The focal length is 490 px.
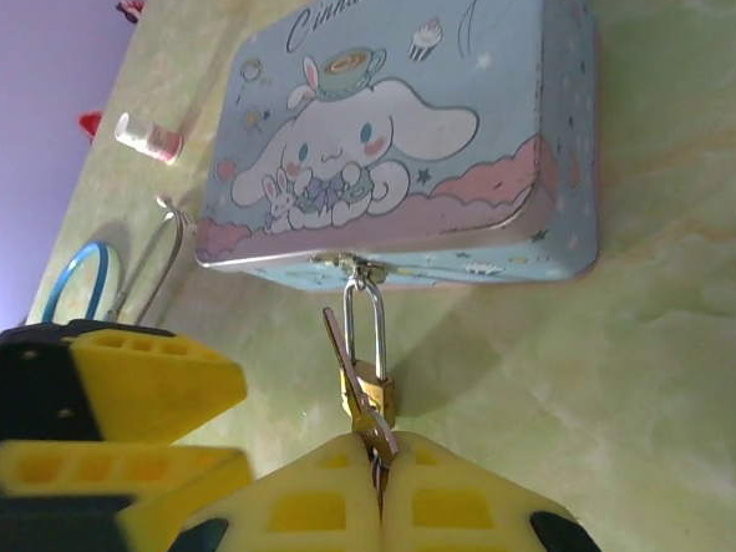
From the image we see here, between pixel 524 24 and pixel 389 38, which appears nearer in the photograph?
pixel 524 24

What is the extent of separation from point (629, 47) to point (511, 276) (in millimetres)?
111

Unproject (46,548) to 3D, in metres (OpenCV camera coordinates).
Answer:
(-0.068, 0.058, 0.103)

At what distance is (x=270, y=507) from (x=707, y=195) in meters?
0.183

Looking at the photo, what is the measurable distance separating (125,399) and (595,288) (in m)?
0.185

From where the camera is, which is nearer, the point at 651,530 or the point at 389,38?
the point at 651,530

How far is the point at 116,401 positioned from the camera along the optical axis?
0.590 feet

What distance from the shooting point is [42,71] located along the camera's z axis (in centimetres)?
63.1

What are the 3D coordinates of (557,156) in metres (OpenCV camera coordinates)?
(0.059, -0.037, 0.150)

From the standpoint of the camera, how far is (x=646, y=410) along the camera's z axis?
0.169 metres

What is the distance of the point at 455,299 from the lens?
0.750 ft

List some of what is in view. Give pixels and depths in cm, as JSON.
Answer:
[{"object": "pale-blue cartoon-print tin", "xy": [404, 133], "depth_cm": 17.2}]

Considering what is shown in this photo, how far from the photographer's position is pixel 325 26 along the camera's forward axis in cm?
21.7

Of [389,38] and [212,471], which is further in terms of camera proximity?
[389,38]

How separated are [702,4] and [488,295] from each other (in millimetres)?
144

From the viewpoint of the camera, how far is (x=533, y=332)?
0.201m

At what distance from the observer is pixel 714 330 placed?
6.37 inches

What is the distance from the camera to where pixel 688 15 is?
192mm
